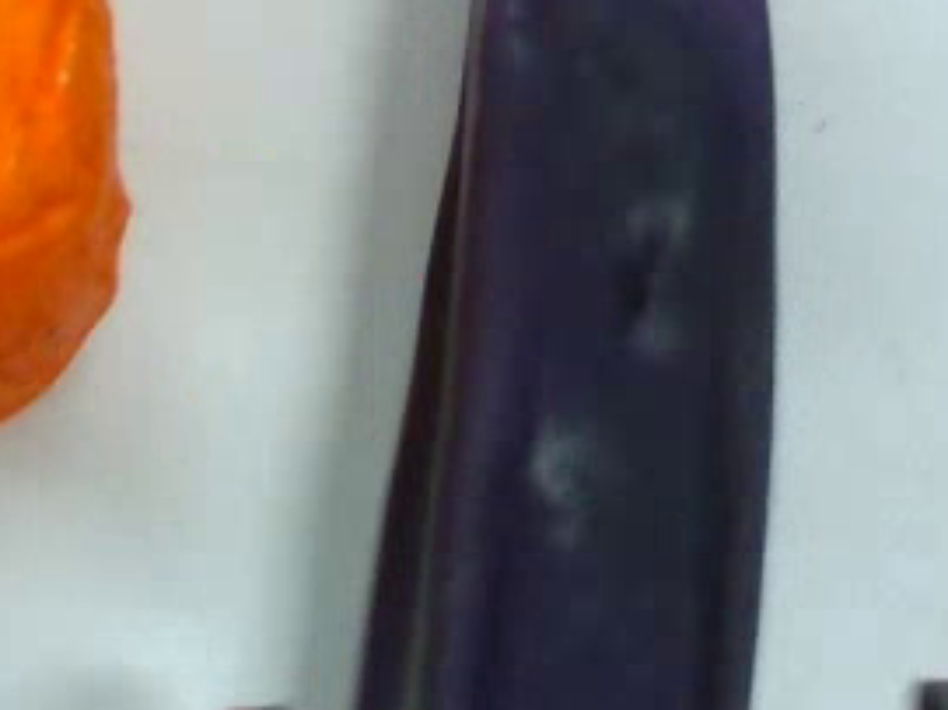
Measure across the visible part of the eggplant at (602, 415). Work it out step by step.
True size: about 3.8 cm
Endpoints: (411, 396), (769, 432)
Size in the image = sqrt((769 - 411)^2 + (432 - 396)^2) = 360 px
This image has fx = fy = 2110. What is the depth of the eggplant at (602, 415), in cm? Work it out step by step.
Distance = focal length * true size / size in the image = 2110 * 3.8 / 360 = 22.3 cm
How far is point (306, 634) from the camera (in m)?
0.232
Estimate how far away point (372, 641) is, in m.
0.228
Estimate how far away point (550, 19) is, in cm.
22.2
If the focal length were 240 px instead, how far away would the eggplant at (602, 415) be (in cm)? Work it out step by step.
Distance = focal length * true size / size in the image = 240 * 3.8 / 360 = 2.5 cm
